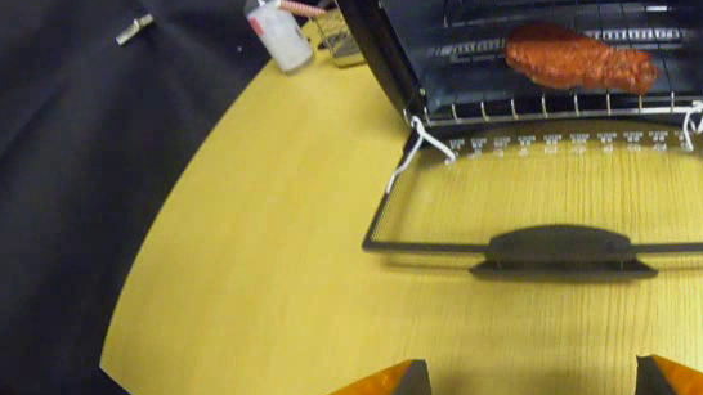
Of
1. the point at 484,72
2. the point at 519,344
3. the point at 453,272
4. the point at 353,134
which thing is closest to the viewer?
the point at 519,344

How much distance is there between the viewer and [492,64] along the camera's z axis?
35.8 centimetres

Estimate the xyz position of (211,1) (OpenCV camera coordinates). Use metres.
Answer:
(-0.354, -0.460, 0.798)

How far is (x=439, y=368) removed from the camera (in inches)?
9.95

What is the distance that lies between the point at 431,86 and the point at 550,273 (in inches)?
8.05

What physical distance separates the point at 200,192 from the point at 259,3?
11.73 inches

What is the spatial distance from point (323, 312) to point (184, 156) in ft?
2.37

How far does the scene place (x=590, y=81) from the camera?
0.23 m

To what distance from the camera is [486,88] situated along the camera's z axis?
1.154 feet

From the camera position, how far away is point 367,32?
28.5 centimetres

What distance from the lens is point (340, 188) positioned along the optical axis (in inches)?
15.79

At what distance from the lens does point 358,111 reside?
18.27 inches

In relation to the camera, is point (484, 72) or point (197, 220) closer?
point (484, 72)

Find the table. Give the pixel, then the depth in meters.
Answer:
[269, 284], 0.382 meters

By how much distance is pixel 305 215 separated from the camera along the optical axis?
40.7 centimetres

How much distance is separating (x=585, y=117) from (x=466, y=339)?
20.9cm

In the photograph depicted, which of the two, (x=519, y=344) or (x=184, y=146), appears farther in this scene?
(x=184, y=146)

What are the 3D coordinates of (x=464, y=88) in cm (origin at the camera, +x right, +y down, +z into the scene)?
(9.7, -11.5, 36.3)
